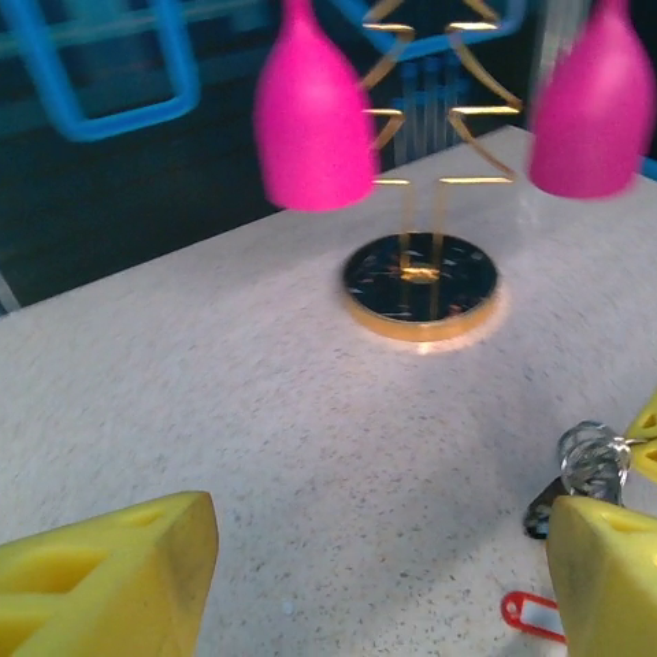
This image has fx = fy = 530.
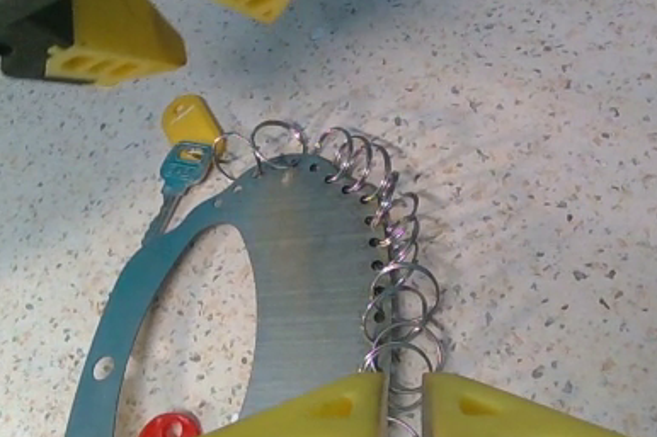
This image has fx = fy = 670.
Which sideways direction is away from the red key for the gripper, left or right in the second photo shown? right
